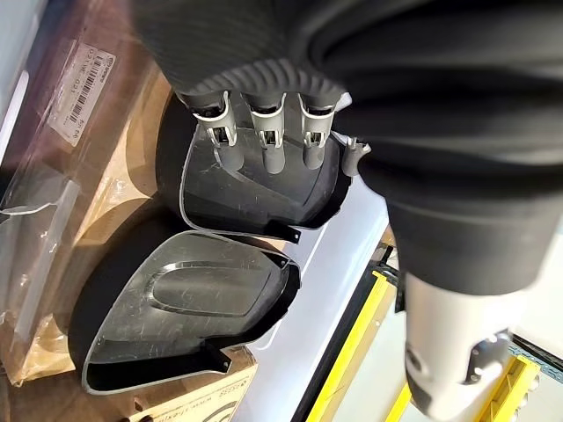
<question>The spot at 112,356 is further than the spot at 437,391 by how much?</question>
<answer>Roughly 198 millimetres.</answer>
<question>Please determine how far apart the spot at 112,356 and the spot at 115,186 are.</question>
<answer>About 167 millimetres.</answer>
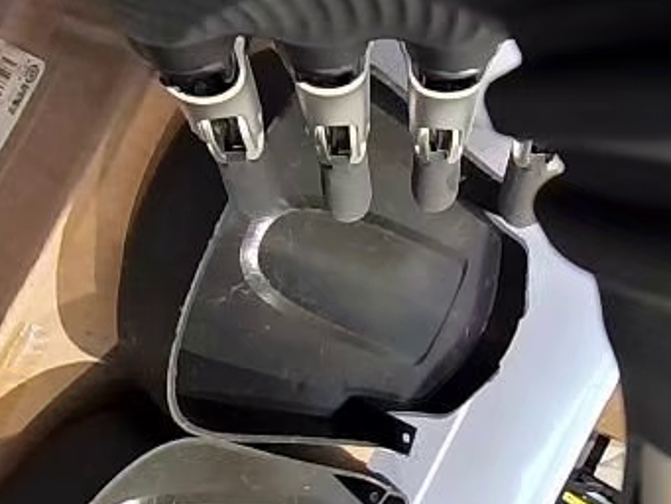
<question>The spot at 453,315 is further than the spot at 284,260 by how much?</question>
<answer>Roughly 116 millimetres.</answer>
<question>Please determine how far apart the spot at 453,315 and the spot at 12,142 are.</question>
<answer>About 284 millimetres.</answer>
